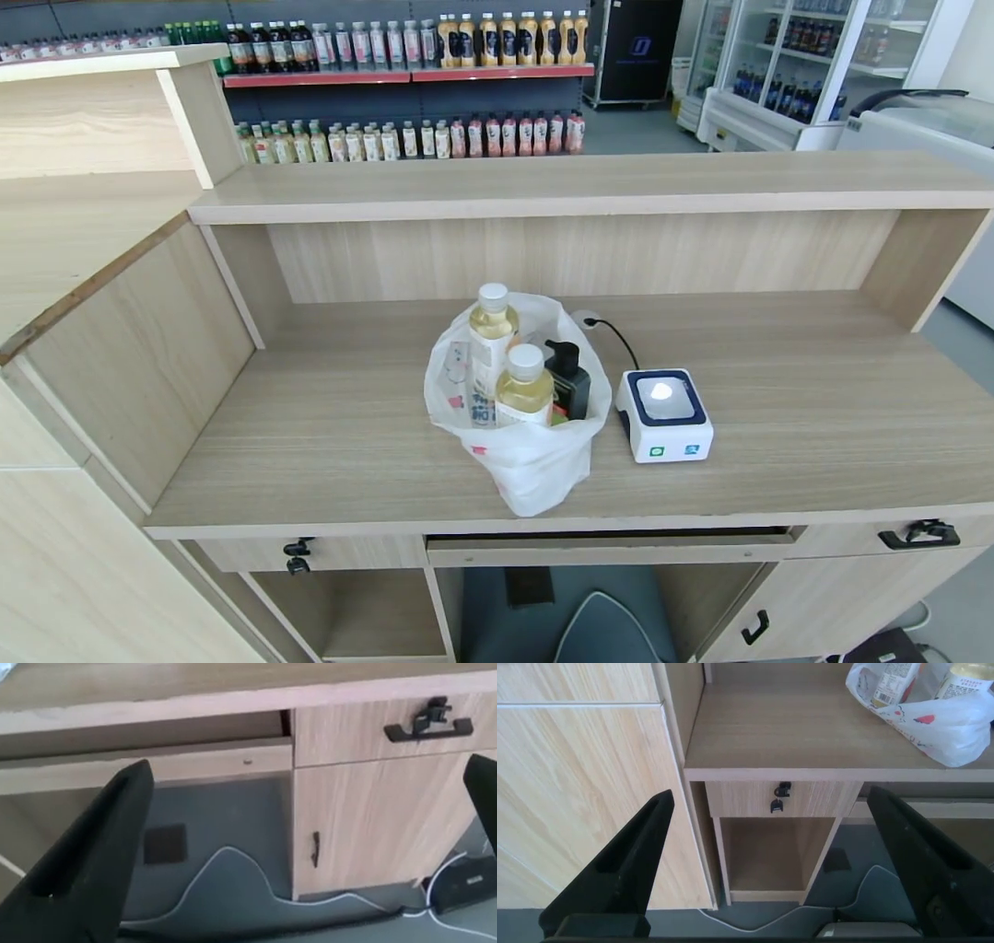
**Question:** i need the depth for the surface at (241, 862)
Roughly is fine.
**Answer:** 1.10 m

**Question:** What's the distance between the surface at (173, 847) and the surface at (252, 917)? Roughly is fine.
**Answer:** 0.29 m

**Question:** what's the real distance the surface at (62, 936) to the surface at (332, 819)
Roughly is fine.
**Answer:** 0.64 m

**Question:** Can you tell how far the surface at (32, 772) is from the camera? Roughly is fine.
**Answer:** 0.52 m

**Question:** Looking at this photo, is the surface at (62, 936) farther from the camera than the surface at (332, 819)?
**Answer:** No

**Question:** Report the depth value at the surface at (252, 917). Roughly is fine.
**Answer:** 1.03 m

**Question:** Which is the more faraway one, the surface at (231, 756) or the surface at (173, 847)?
**Answer:** The surface at (173, 847)

